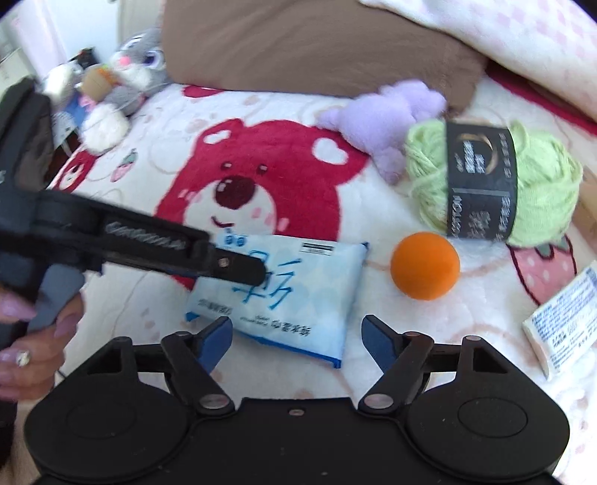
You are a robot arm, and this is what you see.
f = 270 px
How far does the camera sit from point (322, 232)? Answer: 205 mm.
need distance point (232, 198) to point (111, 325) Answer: 175 mm.
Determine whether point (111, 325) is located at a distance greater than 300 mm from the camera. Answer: No.
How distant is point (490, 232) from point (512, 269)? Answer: 34 mm.
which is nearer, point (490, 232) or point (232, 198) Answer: Point (490, 232).
